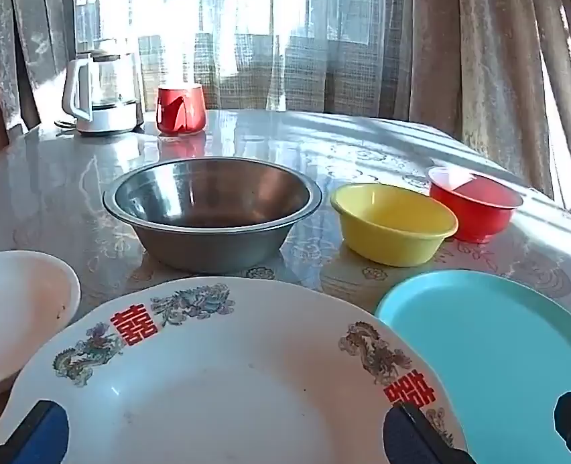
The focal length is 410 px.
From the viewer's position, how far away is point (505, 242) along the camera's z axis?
42.1 centimetres

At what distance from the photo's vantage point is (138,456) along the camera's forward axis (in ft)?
0.504

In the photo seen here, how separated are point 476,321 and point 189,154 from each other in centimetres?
46.2

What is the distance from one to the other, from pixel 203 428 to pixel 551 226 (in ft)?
1.740

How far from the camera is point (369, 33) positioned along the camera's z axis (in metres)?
1.169

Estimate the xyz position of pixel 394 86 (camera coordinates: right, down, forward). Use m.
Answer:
(0.348, -0.458, 1.208)

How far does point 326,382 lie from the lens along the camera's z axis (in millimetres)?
199

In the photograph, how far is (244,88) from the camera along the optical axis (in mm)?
1179

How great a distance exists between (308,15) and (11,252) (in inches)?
44.64

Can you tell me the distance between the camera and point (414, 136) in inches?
33.85

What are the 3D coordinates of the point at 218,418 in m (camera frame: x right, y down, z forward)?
(-0.030, 0.089, 0.180)

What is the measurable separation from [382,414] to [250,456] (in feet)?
0.210

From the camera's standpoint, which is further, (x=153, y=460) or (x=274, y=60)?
(x=274, y=60)

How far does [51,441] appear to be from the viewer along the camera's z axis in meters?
0.084

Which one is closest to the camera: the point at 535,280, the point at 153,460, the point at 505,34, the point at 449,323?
the point at 153,460

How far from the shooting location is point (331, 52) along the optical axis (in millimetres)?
1188

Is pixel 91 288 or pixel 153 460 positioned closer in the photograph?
pixel 153 460

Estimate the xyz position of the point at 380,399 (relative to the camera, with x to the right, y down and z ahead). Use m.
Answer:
(0.047, 0.077, 0.180)

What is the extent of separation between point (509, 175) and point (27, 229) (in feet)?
2.537

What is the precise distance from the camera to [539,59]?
91.1cm

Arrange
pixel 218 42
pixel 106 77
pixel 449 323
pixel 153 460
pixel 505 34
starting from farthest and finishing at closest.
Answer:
pixel 218 42
pixel 505 34
pixel 106 77
pixel 449 323
pixel 153 460

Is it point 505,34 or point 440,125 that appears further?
point 440,125

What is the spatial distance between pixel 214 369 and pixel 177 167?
22.5 centimetres
